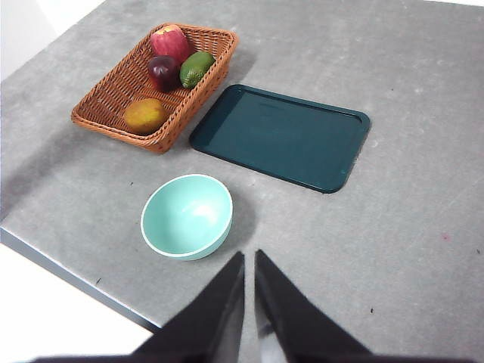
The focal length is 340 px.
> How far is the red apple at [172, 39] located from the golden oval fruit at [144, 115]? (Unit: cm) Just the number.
17.4
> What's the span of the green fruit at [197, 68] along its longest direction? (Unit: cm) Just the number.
7.5
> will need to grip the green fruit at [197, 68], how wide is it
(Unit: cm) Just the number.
4.3
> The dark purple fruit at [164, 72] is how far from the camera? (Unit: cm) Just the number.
60.7
